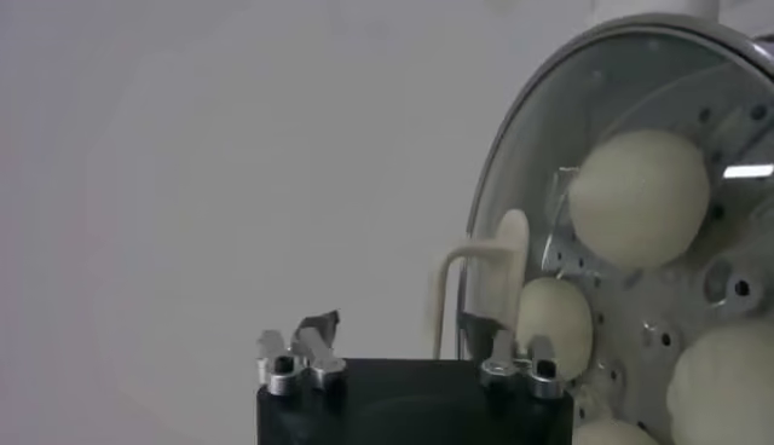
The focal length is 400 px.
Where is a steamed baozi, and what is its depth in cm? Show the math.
Position in the image: (640, 196)
Edges: (605, 259), (675, 135)
Apparent size = √((675 - 605)² + (259 - 135)²) = 142 px
Real size ≈ 9.3 cm
Distance = focal length × real size / apparent size = 400 × 9.3 / 142 = 26.2 cm
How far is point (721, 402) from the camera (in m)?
0.19
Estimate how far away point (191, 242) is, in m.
0.52
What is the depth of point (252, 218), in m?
0.52
